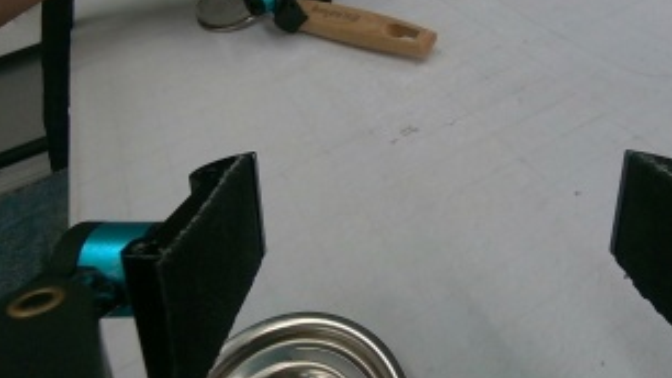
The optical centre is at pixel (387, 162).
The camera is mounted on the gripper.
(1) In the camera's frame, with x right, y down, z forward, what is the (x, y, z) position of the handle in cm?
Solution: (-2.7, -8.4, 29.6)
